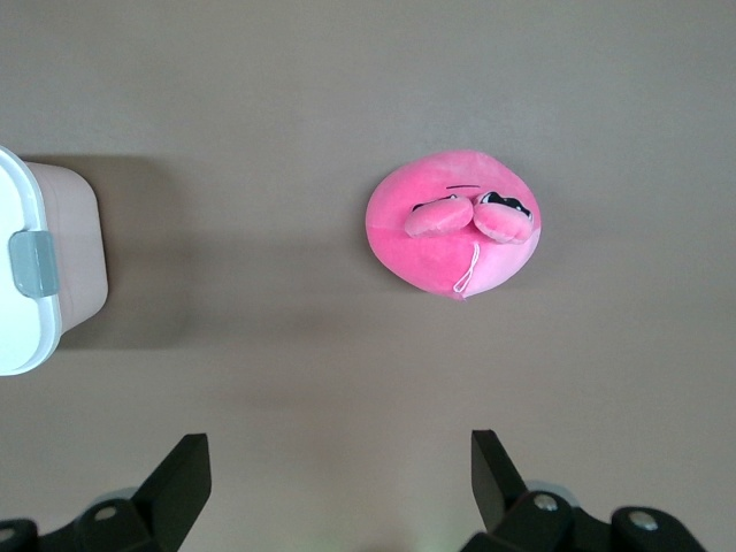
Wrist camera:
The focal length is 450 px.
Query: If you flipped this picture across its horizontal axis, on which side of the toy would the lid be: left or right?
(1) left (2) right
Result: (1) left
Query: When listing objects in order starting from the image's right edge, does the lid come after or before the gripper?
(1) before (2) after
Result: (2) after
